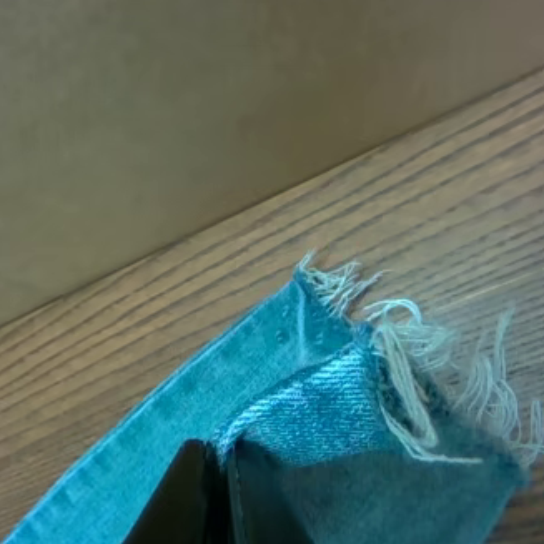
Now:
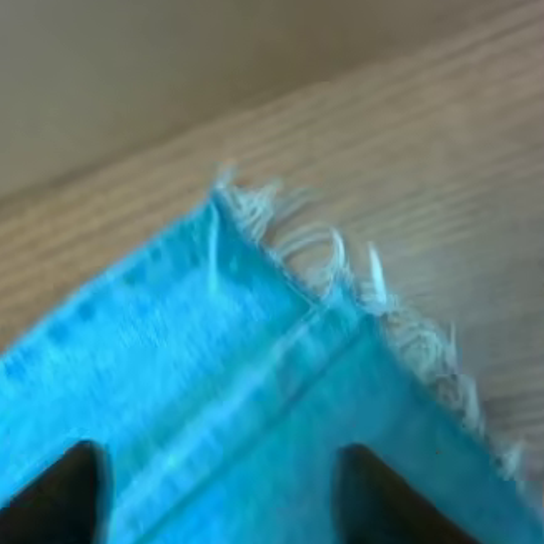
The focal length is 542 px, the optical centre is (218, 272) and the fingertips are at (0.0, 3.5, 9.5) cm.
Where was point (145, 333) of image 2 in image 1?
[242, 402]
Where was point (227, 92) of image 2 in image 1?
[301, 164]
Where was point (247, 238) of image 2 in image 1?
[331, 311]
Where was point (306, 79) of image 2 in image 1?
[367, 147]
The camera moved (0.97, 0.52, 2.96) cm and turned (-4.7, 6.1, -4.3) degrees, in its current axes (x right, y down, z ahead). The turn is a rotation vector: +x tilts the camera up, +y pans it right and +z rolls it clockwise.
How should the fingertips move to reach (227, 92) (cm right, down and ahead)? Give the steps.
Same point in image 1: (301, 164)
Lens distortion: small
Corrected for the turn = (301, 164) rotated by (4.7, -6.1, 4.3) degrees = (253, 123)
Disparity in y = 123 - 92 = 31 px
Pixels from centre = 123 - 272 = -149 px
Depth = (focal length * move down - pixels from centre * move ahead) / disparity = (542 * 0.52 - (-149) * 2.96) / 31 = (281.84 - (-441.04)) / 31 = 722.88 / 31 = 23.3 cm
Right of the camera = (x - centre x) * depth / focal length = (227 - 218) * 23.3 / 542 = 0.4 cm
Down from the camera = (y - centre y) * depth / focal length = (92 - 272) * 23.3 / 542 = -7.7 cm
Offset = (right, down, depth) - fingertips = (0.4, -7.7, 23.3) - (0.0, 3.5, 9.5) = (0.4, -11.2, 13.8) cm
Between the fingers? no
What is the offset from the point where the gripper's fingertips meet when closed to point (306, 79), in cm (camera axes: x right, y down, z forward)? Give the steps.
Same point in image 1: (367, 147)
Lens distortion: small
Corrected for the turn = (367, 147) rotated by (4.7, -6.1, 4.3) degrees = (320, 112)
Disparity in y = 112 - 79 = 33 px
Pixels from centre = 112 - 272 = -160 px
Depth = (focal length * move down - pixels from centre * move ahead) / disparity = (542 * 0.52 - (-160) * 2.96) / 33 = (281.84 - (-473.6)) / 33 = 755.44 / 33 = 22.9 cm
Right of the camera = (x - centre x) * depth / focal length = (306 - 218) * 22.9 / 542 = 3.7 cm
Down from the camera = (y - centre y) * depth / focal length = (79 - 272) * 22.9 / 542 = -8.2 cm
Offset = (right, down, depth) - fingertips = (3.7, -8.2, 22.9) - (0.0, 3.5, 9.5) = (3.7, -11.7, 13.4) cm
Between the fingers? no
